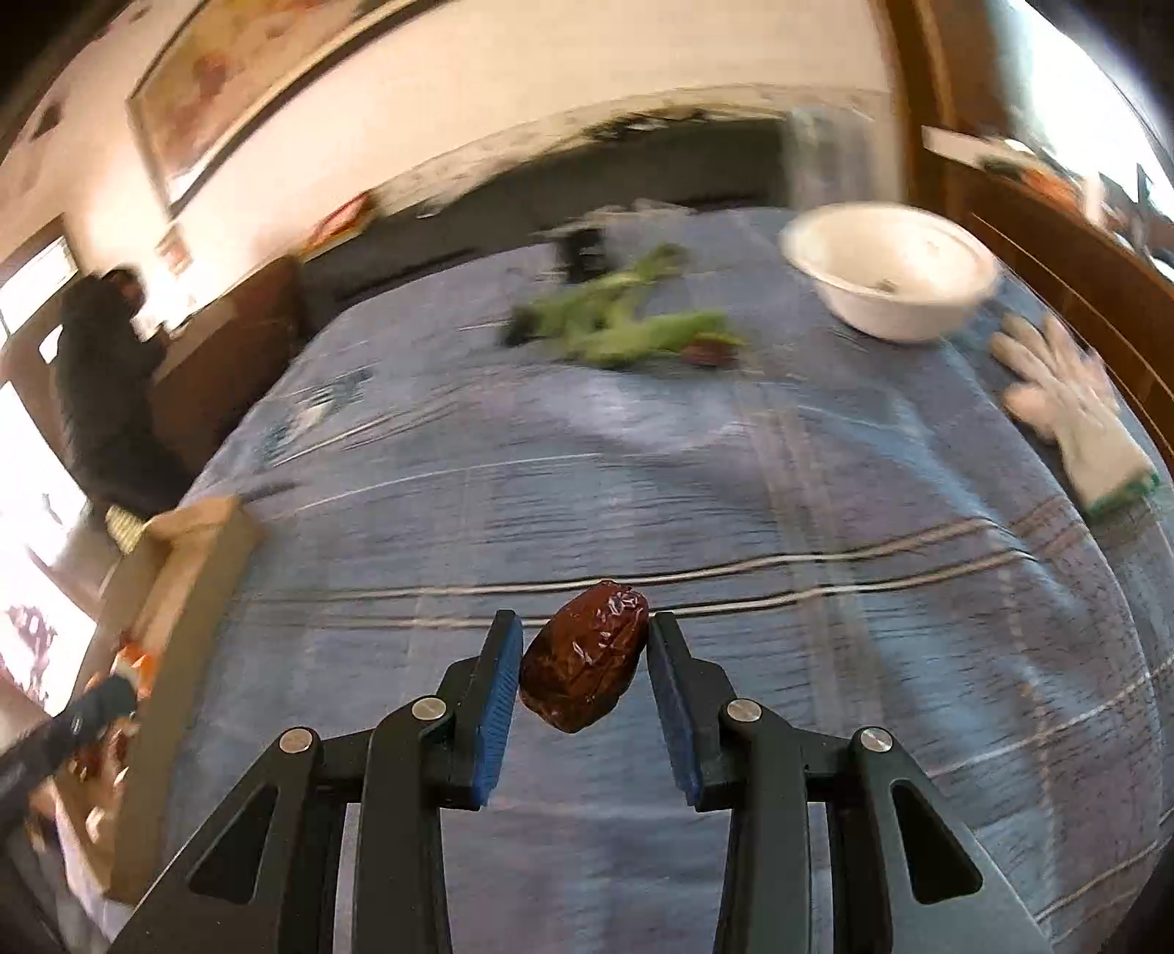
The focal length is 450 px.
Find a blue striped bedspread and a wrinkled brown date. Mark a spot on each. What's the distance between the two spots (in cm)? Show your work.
Blue striped bedspread: at (661, 456), depth ≈ 21.2 cm
Wrinkled brown date: at (585, 657), depth ≈ 10.8 cm
Offset across the image ≈ 7.2 cm
Depth offset = 21.2 - 10.8 = 10.4 cm
Distance = sqrt(offset across the image^2 + depth offset^2) = sqrt(7.2^2 + 10.4^2) = 12.6 cm
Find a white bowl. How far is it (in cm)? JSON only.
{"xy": [892, 268], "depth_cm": 24.4}
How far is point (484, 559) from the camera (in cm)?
20.1
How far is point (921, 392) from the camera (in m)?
0.191
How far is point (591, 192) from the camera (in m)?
1.007
